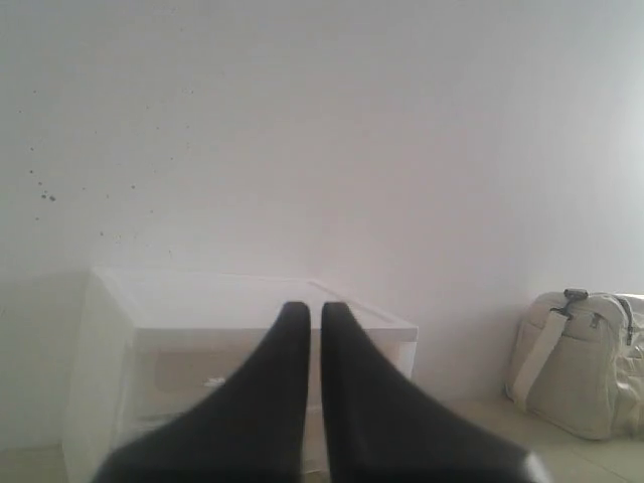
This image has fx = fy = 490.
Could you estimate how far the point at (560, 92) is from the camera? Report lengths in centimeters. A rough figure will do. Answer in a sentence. In this image, the depth of the point at (560, 92) is roughly 101cm.
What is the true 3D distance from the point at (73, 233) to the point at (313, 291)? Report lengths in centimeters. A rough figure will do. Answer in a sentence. A straight line from the point at (73, 233) to the point at (313, 291) would be 32cm long.
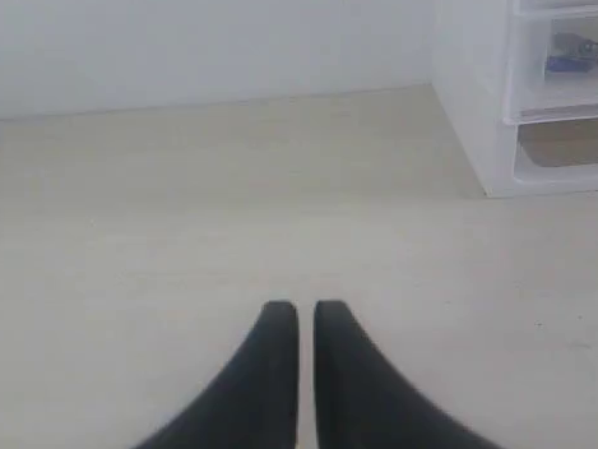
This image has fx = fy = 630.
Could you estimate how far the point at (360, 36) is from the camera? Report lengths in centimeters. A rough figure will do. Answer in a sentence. In this image, the depth of the point at (360, 36) is roughly 60cm.
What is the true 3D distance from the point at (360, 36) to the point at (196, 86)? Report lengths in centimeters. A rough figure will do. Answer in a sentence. A straight line from the point at (360, 36) to the point at (196, 86) would be 17cm long.
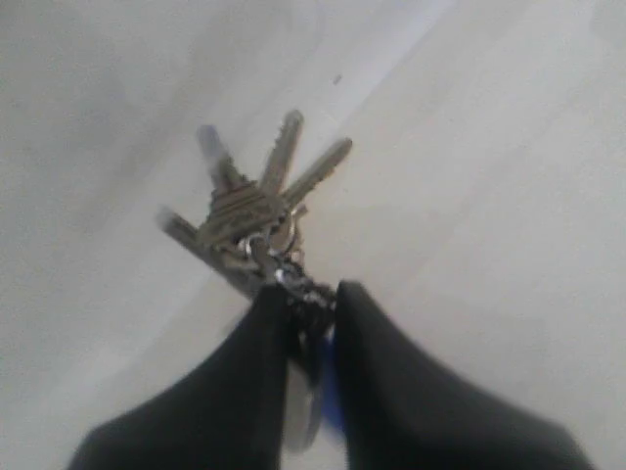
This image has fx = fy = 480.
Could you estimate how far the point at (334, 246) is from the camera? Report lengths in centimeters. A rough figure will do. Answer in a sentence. In this image, the depth of the point at (334, 246) is roughly 24cm.
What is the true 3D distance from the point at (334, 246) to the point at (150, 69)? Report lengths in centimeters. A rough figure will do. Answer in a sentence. A straight line from the point at (334, 246) to the point at (150, 69) would be 14cm long.
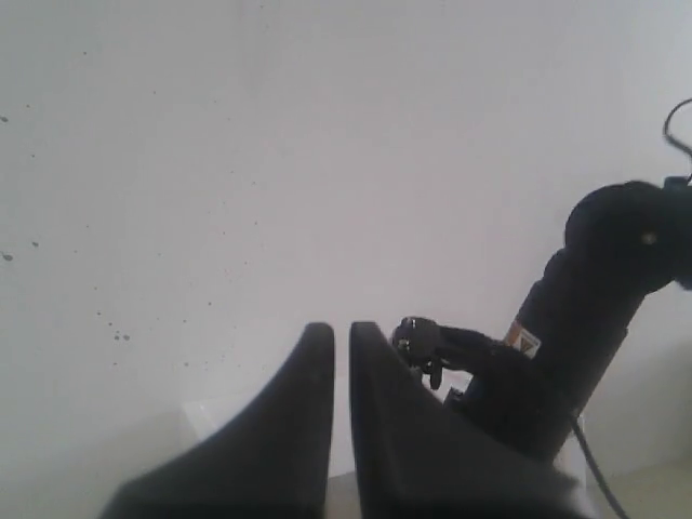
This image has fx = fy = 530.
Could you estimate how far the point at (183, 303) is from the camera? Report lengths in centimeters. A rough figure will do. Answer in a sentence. In this image, the depth of the point at (183, 303) is roughly 60cm.
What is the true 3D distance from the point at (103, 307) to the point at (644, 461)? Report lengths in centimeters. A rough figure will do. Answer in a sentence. A straight line from the point at (103, 307) to the point at (644, 461) would be 89cm long.
